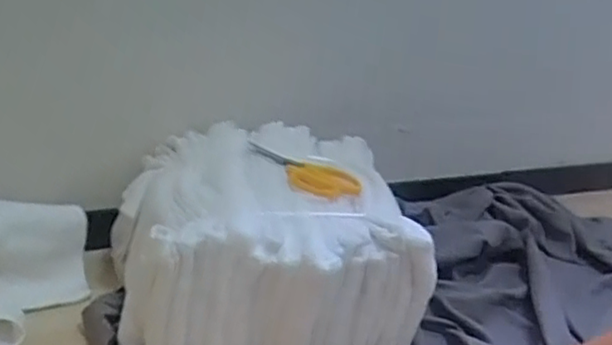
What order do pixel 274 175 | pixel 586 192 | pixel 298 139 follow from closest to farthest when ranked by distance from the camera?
pixel 274 175 < pixel 298 139 < pixel 586 192

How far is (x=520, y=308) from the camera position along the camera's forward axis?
0.901 metres

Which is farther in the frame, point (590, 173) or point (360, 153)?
point (590, 173)

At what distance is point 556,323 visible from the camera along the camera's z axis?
2.981 ft

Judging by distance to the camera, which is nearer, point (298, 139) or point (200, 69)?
point (298, 139)

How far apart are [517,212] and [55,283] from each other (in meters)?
0.737

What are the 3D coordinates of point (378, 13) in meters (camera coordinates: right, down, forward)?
(0.072, -0.159, 0.654)

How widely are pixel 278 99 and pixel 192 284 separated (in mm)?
499

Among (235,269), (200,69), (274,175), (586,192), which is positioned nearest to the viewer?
(235,269)

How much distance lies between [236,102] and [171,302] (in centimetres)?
56.5

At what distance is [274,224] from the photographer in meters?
0.682

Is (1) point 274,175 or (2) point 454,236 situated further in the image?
(2) point 454,236

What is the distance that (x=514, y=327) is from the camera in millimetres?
847

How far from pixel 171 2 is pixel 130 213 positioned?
39.4 cm

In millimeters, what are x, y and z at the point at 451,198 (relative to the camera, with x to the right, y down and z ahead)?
(246, 44, 1108)

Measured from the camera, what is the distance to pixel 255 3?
0.874 m

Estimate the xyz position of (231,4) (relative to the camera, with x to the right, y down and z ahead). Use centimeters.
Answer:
(-10.5, -23.8, 92.8)

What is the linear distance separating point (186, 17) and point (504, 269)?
2.105 feet

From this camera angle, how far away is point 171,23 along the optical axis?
3.585 ft

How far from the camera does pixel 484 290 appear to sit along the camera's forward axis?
35.63 inches

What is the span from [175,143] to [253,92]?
235 mm

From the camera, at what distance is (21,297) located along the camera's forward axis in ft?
2.657

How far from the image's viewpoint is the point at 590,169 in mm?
1347
